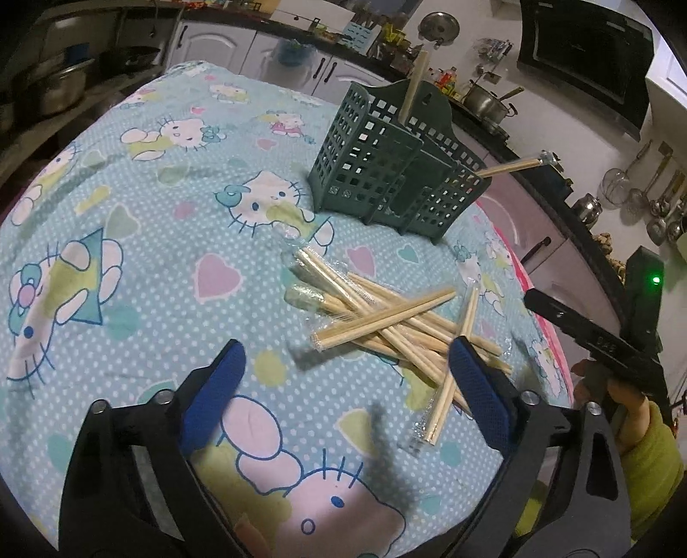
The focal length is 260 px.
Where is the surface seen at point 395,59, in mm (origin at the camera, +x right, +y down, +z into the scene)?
(358, -1472, 1356)

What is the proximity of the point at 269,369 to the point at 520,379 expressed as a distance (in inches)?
10.74

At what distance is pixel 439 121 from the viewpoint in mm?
265

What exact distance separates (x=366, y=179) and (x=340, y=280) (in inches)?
4.37

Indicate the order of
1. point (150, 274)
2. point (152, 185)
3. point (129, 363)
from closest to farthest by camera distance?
point (129, 363) < point (150, 274) < point (152, 185)

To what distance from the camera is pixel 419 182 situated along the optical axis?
25.5cm

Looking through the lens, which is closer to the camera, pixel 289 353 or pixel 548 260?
pixel 289 353

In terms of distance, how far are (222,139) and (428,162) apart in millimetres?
231

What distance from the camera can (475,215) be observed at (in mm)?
498

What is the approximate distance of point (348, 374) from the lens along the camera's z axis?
156 mm

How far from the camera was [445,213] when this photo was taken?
29.6cm

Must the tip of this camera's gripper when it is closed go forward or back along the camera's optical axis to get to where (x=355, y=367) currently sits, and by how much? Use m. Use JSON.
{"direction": "forward", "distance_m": 0.031}

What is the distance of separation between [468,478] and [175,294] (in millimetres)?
235

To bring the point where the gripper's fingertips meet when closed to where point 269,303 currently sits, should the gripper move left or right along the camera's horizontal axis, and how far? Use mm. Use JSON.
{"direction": "left", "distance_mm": 46}

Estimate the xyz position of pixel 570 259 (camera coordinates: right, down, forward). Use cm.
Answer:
(53.7, -3.1, 45.3)

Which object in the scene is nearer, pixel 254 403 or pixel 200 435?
pixel 200 435

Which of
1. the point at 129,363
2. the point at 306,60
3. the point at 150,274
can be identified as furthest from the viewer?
the point at 306,60

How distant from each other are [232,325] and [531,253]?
67.4cm

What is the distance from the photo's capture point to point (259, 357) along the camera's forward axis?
137 mm

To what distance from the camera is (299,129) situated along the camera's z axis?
369 mm

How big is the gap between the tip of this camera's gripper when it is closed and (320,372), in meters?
0.032

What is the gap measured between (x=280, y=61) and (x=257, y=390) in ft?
4.513

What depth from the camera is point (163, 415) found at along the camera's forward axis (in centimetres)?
5.4

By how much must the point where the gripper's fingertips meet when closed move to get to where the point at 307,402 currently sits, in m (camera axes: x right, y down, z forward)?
(-0.019, 0.036, 0.002)

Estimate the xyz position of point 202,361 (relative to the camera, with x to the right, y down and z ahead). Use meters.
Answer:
(-0.073, 0.046, 0.119)

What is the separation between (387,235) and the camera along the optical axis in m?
0.279

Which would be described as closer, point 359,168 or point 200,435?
point 200,435
